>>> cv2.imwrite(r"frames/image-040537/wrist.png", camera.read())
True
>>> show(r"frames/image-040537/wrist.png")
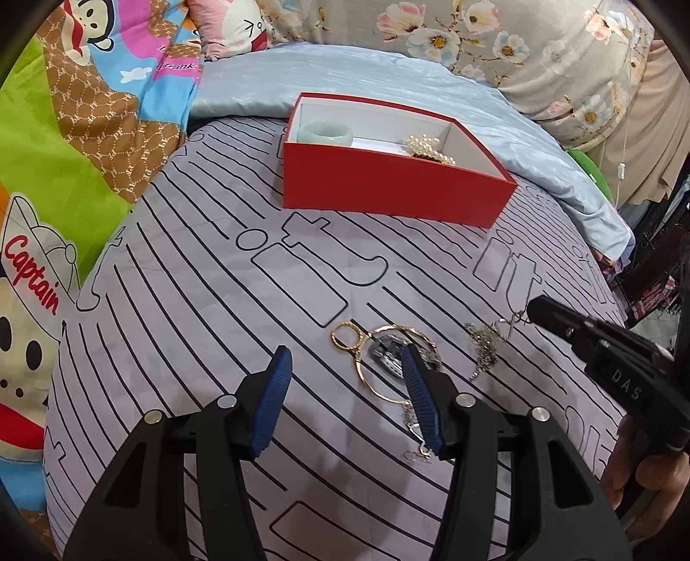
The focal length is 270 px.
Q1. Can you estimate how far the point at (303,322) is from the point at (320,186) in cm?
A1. 11.6 centimetres

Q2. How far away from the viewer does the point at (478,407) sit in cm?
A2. 7.0 centimetres

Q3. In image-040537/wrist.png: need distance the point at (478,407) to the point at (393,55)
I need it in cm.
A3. 118.1 centimetres

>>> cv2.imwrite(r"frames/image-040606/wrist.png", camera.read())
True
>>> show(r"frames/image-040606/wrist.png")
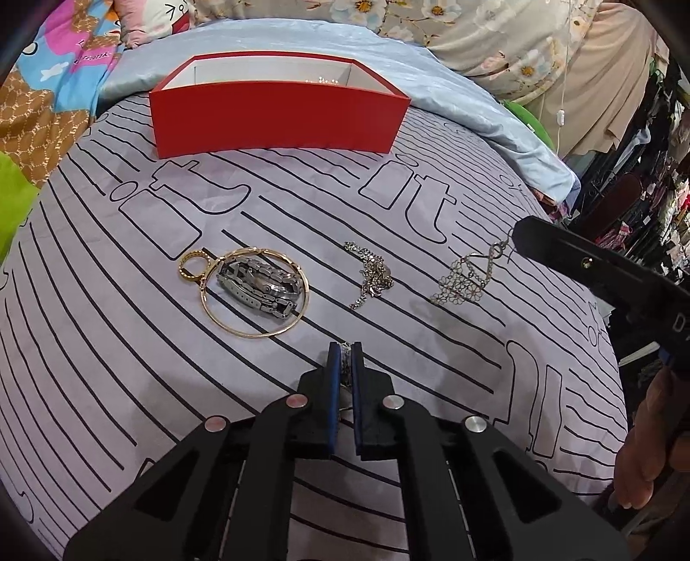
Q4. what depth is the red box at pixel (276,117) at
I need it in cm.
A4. 18.5 centimetres

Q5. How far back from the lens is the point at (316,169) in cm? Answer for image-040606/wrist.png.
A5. 20.6 centimetres

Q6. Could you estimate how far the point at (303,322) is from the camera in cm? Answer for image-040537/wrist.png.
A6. 17.3 centimetres

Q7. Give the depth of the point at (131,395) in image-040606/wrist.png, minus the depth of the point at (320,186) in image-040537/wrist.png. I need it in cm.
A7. -12.6 centimetres

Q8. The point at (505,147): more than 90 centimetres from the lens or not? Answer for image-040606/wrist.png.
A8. no

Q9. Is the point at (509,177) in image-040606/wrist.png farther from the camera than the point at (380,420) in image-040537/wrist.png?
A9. yes

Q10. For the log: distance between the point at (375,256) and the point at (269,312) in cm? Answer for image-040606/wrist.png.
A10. 8.0 centimetres

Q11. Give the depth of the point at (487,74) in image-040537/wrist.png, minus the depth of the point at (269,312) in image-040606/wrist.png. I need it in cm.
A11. 64.8 centimetres

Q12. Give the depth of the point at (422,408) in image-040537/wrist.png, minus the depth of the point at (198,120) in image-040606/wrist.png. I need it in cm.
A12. -7.7 centimetres

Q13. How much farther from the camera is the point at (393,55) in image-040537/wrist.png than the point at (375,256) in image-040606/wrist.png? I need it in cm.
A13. 59.2 centimetres

